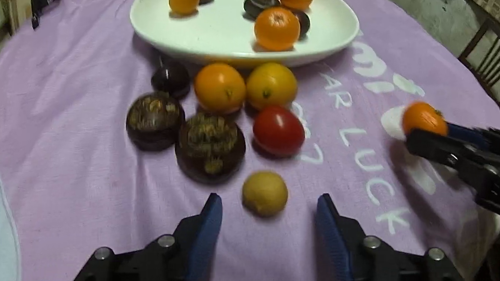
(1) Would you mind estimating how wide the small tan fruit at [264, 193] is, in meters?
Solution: 0.025 m.
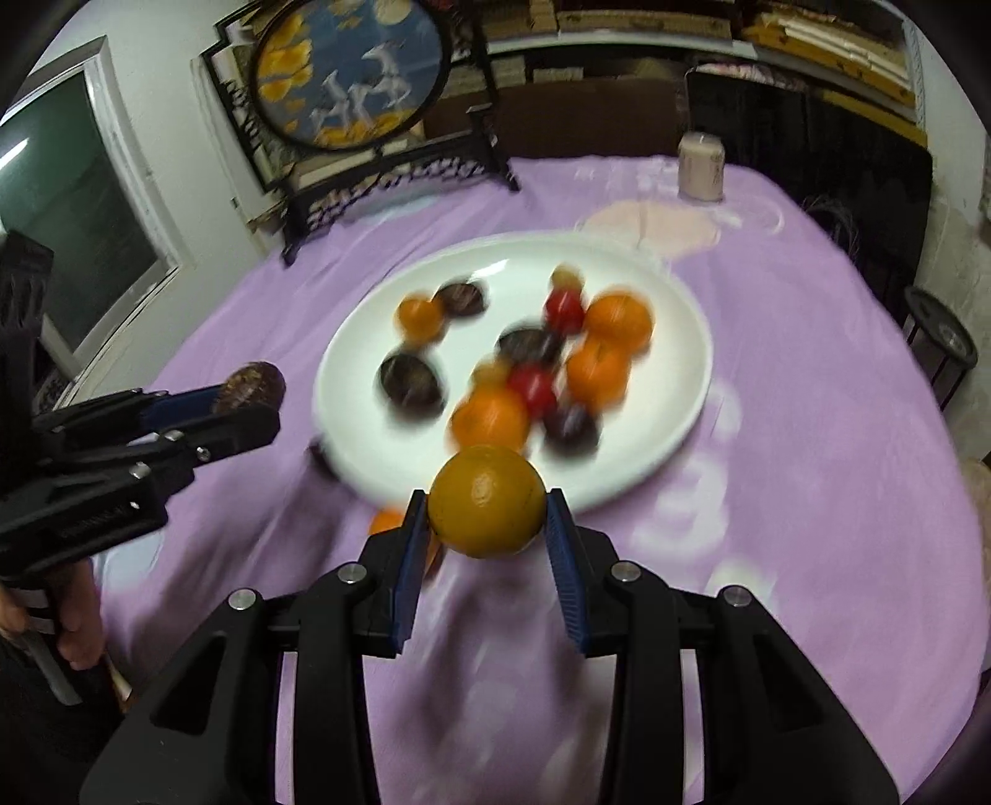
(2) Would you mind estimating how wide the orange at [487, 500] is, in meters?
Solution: 0.035 m.
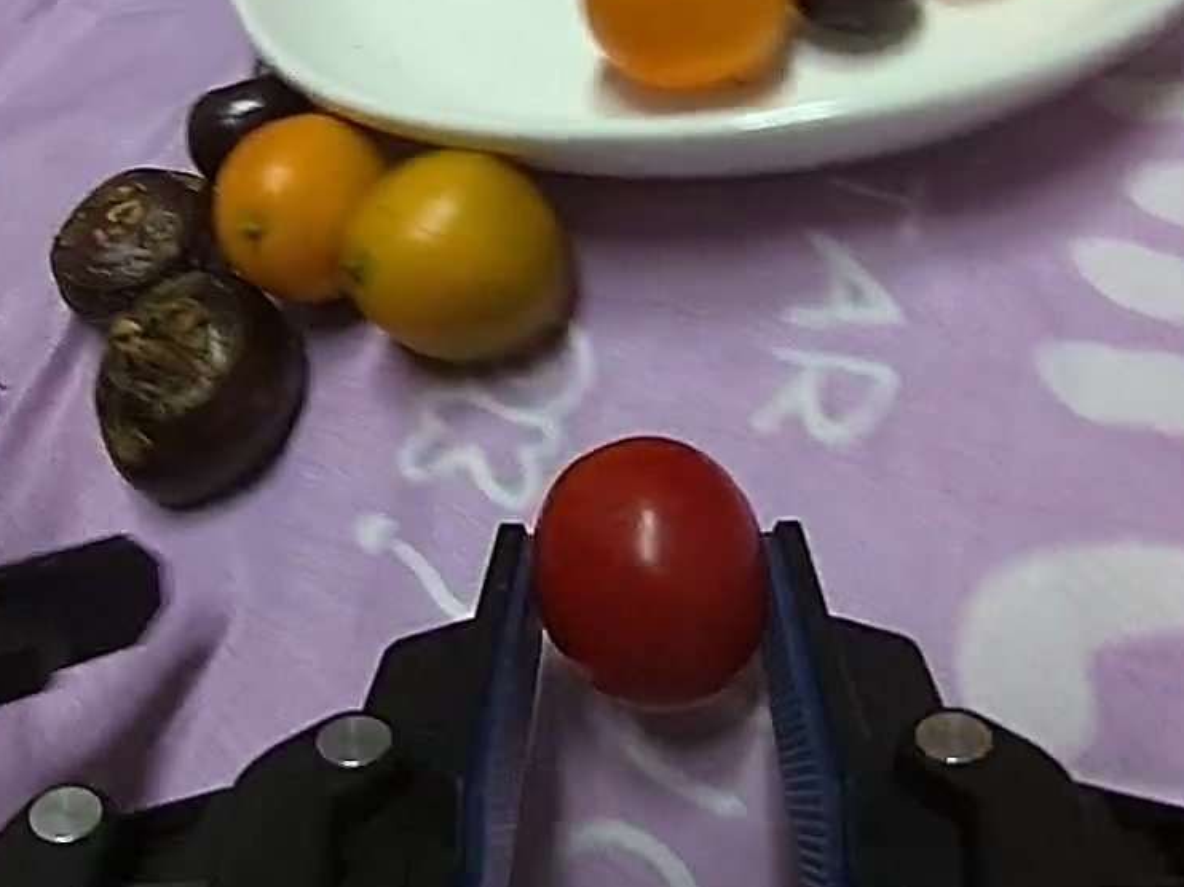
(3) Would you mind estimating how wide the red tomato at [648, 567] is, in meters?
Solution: 0.027 m.
